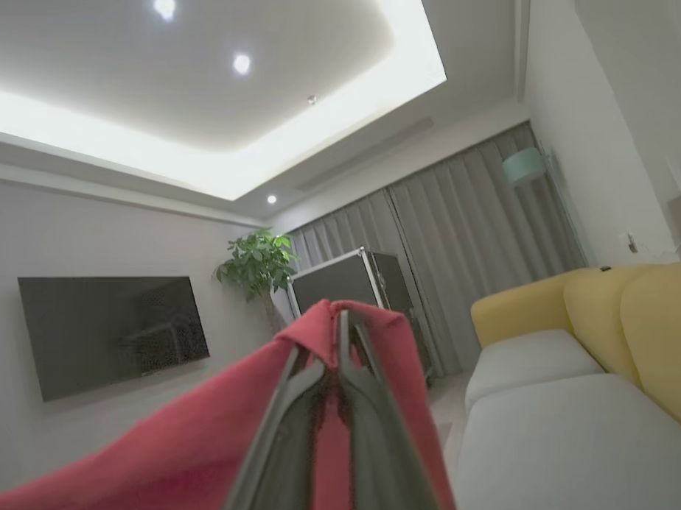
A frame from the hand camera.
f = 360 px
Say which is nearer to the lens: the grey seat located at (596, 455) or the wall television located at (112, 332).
the grey seat
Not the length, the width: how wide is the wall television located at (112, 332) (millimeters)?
696 millimeters
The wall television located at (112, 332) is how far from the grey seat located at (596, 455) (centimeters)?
253.2 centimeters
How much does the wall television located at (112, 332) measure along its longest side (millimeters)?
1177 millimeters
